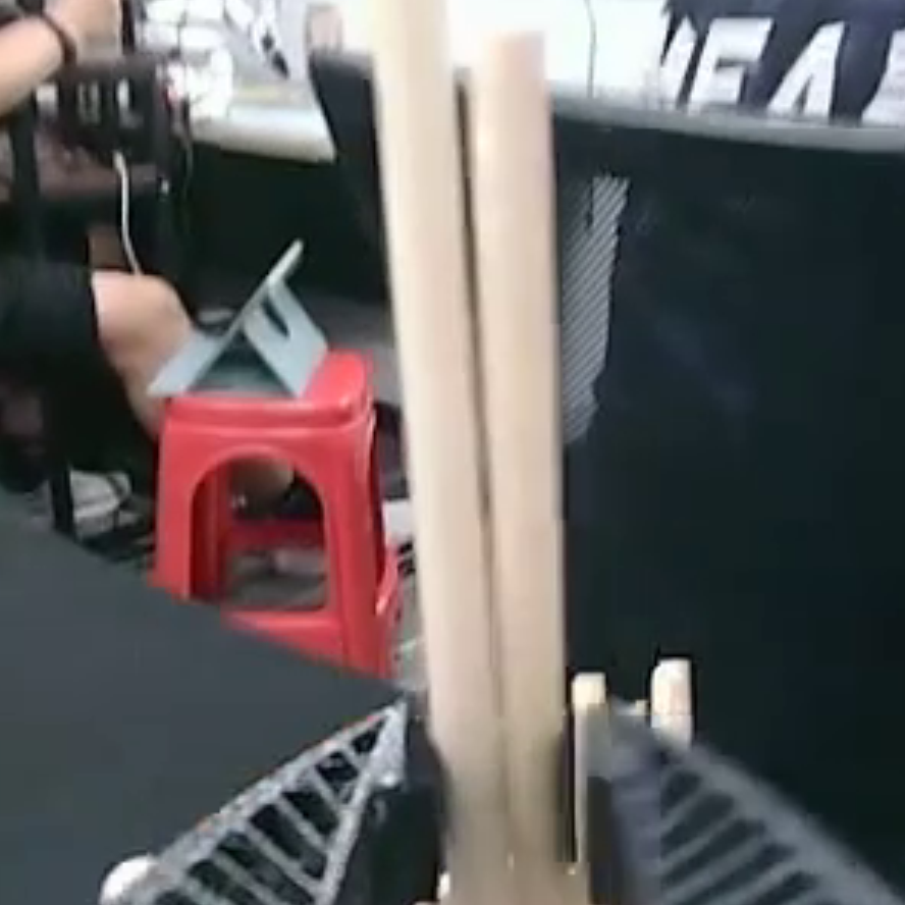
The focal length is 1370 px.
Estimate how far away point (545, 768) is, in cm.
13.6
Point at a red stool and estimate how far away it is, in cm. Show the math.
Location: (212, 429)
Opposite edges: (157, 513), (380, 513)
Size in the image = 380 − 157 = 223 px
Actual size ≈ 27.1 cm
Distance = focal length × actual size / size in the image = 1370 × 27.1 / 223 = 166.5 cm
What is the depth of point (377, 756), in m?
0.12
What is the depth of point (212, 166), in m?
2.10
